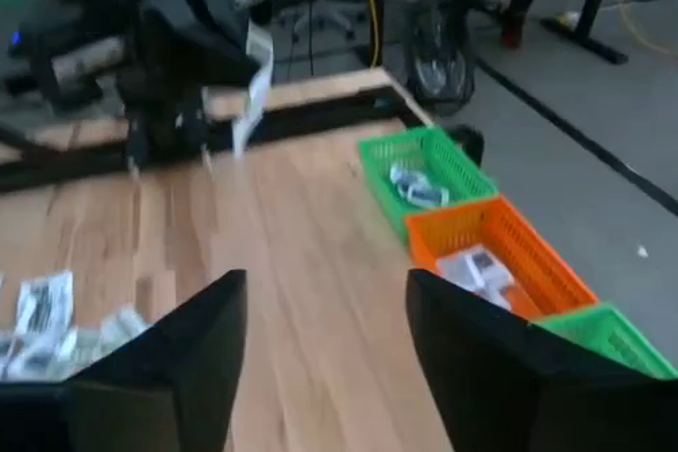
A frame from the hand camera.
**Where is the orange basket at (486, 223) left-right relative to the gripper fingers, and how far? Measure in m. Number only. Count right as positive.**
0.199

**Calculate the gripper-frame translation, excluding approach, that aligns the gripper with the green basket at (594, 327). Measure in m. Number only. Positive means right and down.**
(0.236, 0.158)

**the depth at the green basket at (594, 327)? Measure in m. Number only.**
0.354

**The orange basket at (486, 223) — how far ahead of the fingertips along the approach axis? Measure in m. Number only.**
0.342

